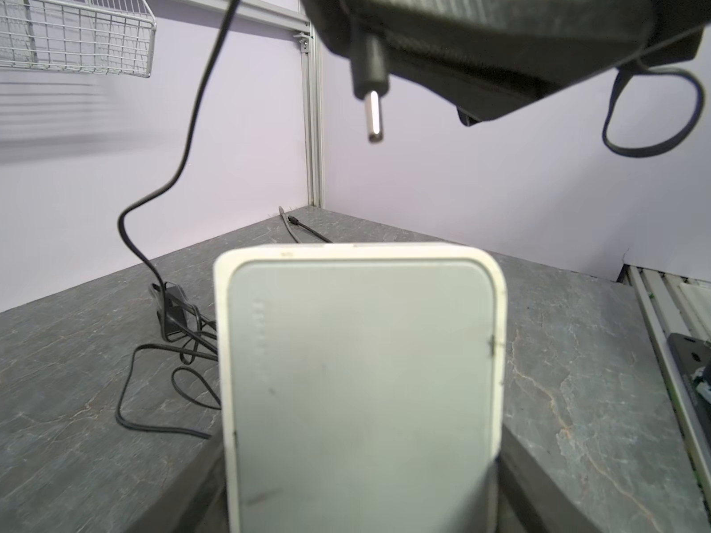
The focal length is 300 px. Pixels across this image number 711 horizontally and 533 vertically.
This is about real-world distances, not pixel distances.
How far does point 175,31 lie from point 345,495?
0.68m

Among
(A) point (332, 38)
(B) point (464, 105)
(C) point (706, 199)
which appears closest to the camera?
(A) point (332, 38)

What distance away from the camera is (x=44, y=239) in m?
0.42

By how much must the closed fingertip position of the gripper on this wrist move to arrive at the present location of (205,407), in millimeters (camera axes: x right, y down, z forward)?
(-136, 71, 181)

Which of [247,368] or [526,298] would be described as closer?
[247,368]

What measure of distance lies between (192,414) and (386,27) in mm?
309

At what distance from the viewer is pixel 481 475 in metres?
0.07

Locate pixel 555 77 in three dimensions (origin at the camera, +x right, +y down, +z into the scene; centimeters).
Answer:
(5.6, -5.0, 8.4)

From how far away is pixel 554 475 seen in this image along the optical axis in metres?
0.23

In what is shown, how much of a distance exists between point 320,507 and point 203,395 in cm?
25.8

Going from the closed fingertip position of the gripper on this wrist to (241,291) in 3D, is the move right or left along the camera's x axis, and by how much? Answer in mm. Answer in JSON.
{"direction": "left", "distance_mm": 26}

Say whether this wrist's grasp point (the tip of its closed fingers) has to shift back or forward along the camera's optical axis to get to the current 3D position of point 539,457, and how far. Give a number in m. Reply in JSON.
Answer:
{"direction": "forward", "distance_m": 0.150}

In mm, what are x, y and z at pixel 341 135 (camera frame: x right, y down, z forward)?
(-35, -321, 781)

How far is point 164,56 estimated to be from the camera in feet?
1.65

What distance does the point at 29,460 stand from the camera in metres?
0.23

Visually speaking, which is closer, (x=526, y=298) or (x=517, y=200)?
(x=526, y=298)

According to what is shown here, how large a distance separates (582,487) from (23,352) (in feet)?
1.79

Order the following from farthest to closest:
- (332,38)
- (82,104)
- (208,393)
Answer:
(82,104), (208,393), (332,38)

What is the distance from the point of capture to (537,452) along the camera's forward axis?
0.814 ft

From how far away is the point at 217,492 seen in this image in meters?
0.07

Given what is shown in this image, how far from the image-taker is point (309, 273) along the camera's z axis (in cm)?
7.1

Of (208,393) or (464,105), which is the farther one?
(208,393)

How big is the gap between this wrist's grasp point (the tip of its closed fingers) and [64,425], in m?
0.31

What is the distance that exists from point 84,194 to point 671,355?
815 millimetres

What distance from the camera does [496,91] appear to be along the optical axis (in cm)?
9.2

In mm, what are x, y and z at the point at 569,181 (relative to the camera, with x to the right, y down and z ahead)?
(404, -151, 566)

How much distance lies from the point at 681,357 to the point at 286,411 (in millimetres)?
469
